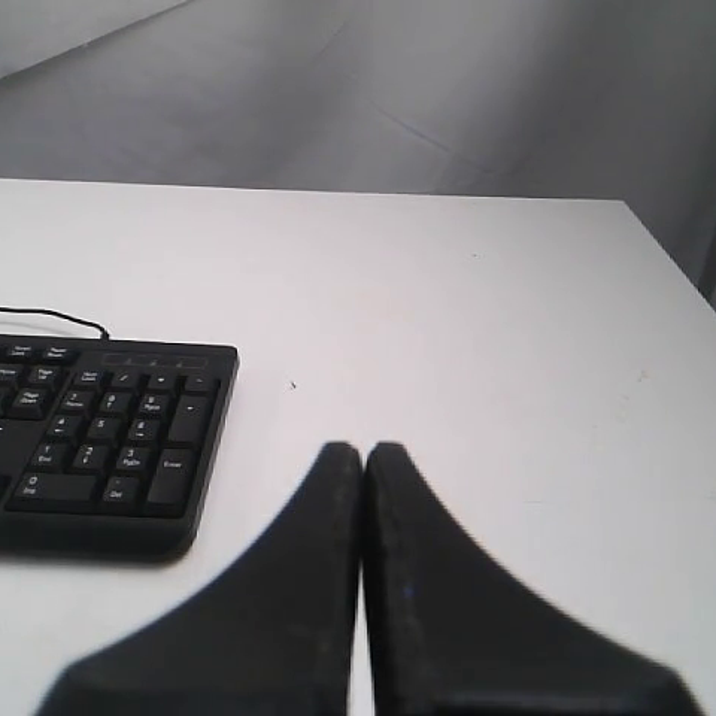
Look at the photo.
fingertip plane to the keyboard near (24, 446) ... 20.9cm
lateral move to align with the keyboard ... Left 15.5cm
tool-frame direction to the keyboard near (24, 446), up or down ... Down
